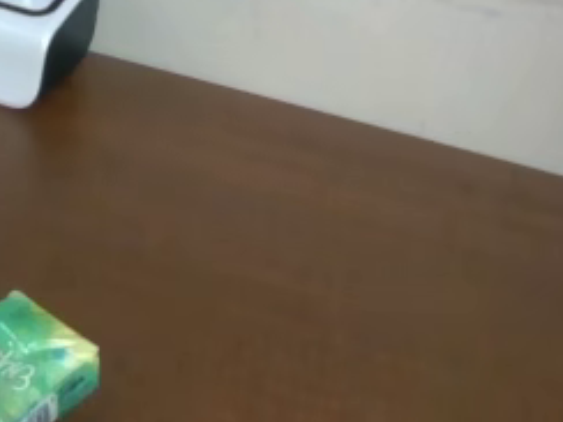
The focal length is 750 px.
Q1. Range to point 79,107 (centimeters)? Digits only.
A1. 54.4

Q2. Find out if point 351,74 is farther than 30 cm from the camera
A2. Yes.

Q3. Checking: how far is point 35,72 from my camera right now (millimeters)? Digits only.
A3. 504

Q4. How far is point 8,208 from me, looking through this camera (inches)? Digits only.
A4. 16.5

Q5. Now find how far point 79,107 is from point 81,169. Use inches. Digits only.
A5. 3.5

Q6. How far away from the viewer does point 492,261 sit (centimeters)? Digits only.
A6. 50.0

